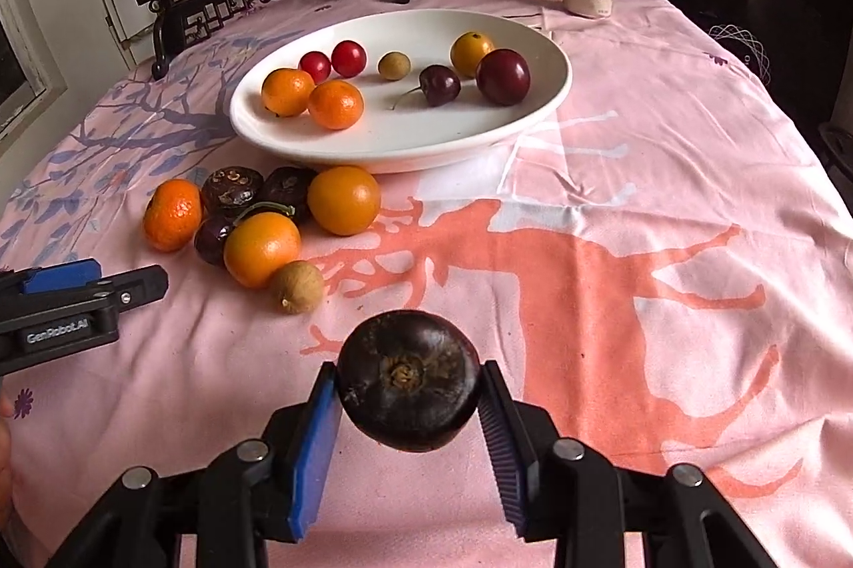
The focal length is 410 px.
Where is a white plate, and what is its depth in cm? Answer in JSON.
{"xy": [471, 115], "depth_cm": 26.5}
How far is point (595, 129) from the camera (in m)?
0.249
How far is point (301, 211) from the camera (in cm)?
21.7
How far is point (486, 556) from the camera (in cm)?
11.1
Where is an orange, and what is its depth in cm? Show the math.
Pixel: (342, 196)
Edge pixels: (307, 201), (380, 201)
Size in pixels = 380 − 307 = 73 px
True size ≈ 3.8 cm
Depth = focal length × true size ÷ size in pixels = 410 × 3.8 ÷ 73 = 21.3 cm
